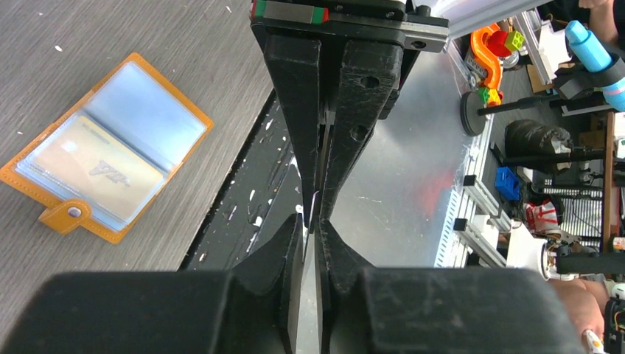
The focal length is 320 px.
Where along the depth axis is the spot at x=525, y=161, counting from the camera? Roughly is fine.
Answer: 2950 mm
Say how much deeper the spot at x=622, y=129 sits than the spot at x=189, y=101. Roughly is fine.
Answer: 1995 mm
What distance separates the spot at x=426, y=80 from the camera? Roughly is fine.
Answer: 669 mm
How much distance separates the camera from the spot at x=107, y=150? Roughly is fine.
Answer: 286 mm
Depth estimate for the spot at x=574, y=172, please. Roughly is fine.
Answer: 3234 mm
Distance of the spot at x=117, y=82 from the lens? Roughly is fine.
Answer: 291 mm
